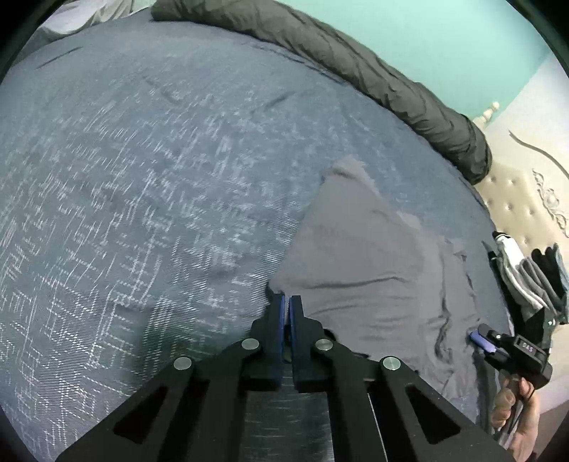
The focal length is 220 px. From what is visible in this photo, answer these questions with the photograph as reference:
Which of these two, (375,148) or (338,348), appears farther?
(375,148)

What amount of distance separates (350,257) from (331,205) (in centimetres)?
5.4

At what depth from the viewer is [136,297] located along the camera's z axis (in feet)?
0.323

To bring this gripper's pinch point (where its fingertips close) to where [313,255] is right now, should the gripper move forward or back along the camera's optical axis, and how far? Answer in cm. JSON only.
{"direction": "forward", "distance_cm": 3.6}

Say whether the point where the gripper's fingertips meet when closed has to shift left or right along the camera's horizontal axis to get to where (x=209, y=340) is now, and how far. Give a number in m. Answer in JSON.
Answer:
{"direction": "left", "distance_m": 0.042}

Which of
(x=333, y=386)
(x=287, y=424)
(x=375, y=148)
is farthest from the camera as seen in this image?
(x=375, y=148)

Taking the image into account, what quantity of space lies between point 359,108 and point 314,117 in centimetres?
30.7

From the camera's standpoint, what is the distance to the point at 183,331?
0.341 feet

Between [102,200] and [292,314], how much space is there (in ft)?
0.458

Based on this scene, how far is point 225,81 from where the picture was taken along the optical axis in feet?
0.806

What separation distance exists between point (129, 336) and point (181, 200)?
9.4cm

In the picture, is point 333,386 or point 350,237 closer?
point 333,386

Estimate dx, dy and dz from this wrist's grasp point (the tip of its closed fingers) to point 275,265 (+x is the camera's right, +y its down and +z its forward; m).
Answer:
(-0.008, -0.019, 0.022)

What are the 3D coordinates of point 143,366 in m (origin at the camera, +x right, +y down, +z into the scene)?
(-0.073, 0.064, 0.082)

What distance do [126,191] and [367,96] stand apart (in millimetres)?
874

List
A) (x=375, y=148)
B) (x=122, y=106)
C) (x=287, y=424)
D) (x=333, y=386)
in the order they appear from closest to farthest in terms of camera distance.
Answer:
1. (x=333, y=386)
2. (x=287, y=424)
3. (x=122, y=106)
4. (x=375, y=148)

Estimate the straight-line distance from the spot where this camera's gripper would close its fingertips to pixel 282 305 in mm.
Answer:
25

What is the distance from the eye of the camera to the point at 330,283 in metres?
0.158

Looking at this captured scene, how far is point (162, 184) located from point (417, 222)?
31.9 cm

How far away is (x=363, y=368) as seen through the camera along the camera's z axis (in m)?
0.064

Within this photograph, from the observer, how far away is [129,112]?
0.466 feet

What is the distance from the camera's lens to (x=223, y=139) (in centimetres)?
18.0

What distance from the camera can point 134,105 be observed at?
0.149 meters

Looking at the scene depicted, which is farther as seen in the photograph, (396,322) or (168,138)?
(396,322)

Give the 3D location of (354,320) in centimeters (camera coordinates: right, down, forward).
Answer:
(5.1, 5.7, 15.2)

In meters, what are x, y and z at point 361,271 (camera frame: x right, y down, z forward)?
(0.063, 0.024, 0.176)

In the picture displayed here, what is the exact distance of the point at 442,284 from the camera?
0.246 m
